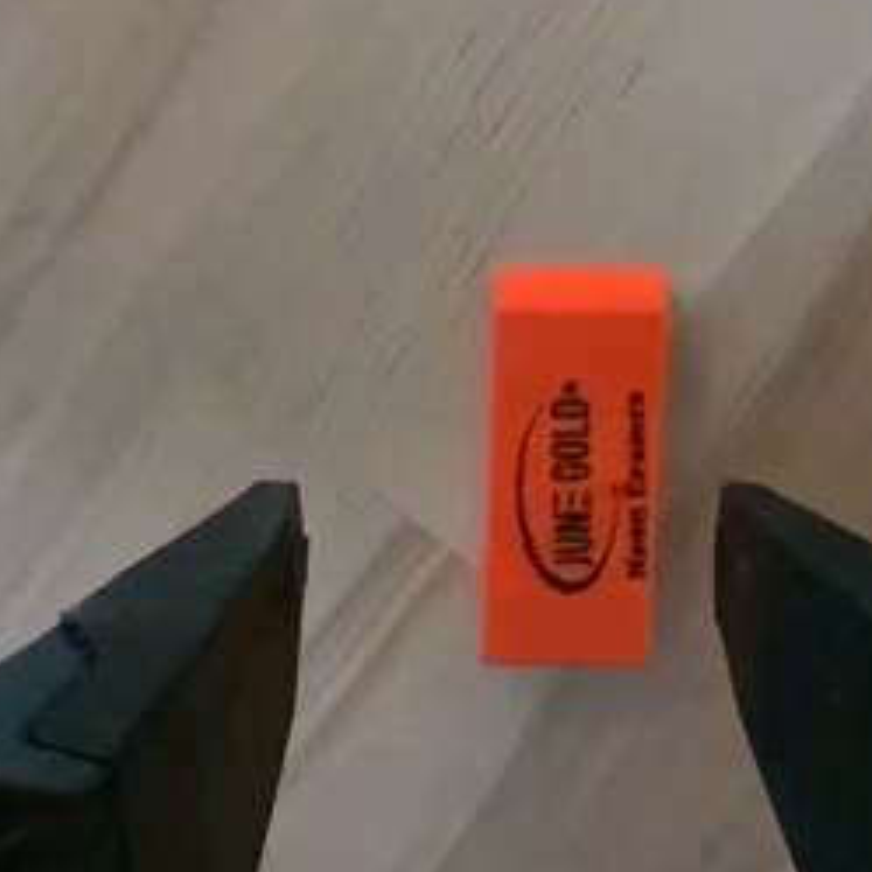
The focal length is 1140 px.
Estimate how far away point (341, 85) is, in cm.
13.1
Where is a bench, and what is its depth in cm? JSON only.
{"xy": [176, 120], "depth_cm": 13.2}
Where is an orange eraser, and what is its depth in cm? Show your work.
Position in the image: (579, 516)
Edge pixels: (571, 663), (583, 268)
Size in the image = √((583 - 571)² + (663 - 268)²) = 395 px
Physical size ≈ 4.5 cm
Distance from the camera = focal length × physical size / size in the image = 1140 × 4.5 / 395 = 13.0 cm
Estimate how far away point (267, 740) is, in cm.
8.8
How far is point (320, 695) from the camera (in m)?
0.141
